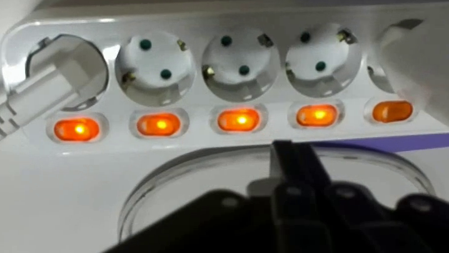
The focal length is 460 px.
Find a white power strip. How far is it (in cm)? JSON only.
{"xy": [216, 29], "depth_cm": 21.9}
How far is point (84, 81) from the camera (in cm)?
20.7
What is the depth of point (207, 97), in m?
0.23
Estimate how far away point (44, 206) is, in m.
0.29
